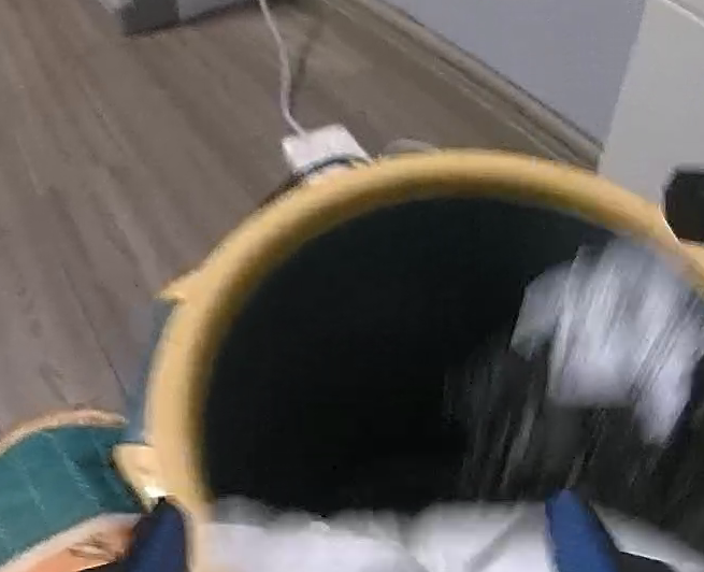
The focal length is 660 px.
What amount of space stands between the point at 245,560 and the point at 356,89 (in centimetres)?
74.0

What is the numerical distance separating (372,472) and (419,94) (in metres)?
0.549

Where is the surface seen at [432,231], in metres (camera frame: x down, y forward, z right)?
(-0.027, 0.321, 0.039)

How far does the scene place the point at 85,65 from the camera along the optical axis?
910mm

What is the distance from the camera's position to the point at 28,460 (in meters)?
0.233

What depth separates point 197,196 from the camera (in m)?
0.702

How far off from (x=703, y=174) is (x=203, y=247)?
1.830 feet

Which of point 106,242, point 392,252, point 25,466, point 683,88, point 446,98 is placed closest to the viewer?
point 25,466

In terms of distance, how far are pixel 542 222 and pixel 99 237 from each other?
49.9 cm

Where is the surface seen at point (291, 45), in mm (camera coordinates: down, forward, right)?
(-352, 923, -89)

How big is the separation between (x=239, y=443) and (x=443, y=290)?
0.469 feet

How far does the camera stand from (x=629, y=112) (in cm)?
41.4

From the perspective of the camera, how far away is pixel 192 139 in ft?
2.529

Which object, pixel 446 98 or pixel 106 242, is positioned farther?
pixel 446 98

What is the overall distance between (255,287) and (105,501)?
105 mm

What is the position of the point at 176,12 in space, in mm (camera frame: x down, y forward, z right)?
(-442, 978, -282)

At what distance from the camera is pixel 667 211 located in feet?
0.506

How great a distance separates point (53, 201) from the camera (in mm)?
701

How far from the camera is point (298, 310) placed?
299mm

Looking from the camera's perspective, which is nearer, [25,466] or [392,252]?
[25,466]

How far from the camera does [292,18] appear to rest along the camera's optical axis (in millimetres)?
982

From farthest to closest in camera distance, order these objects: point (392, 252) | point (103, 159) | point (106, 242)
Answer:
point (103, 159) > point (106, 242) > point (392, 252)

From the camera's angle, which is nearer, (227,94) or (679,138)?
(679,138)
